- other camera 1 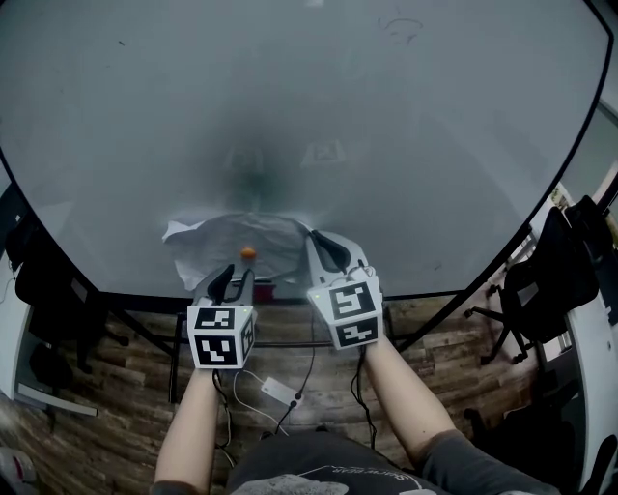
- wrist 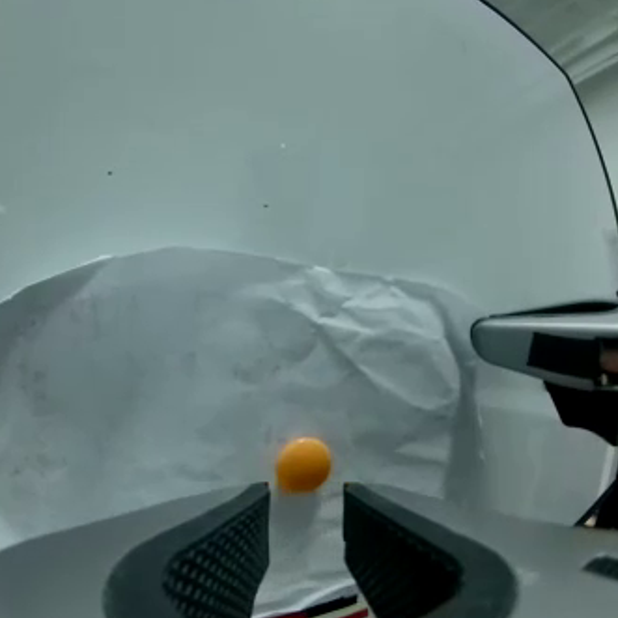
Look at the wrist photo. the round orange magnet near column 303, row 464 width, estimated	2.9 centimeters
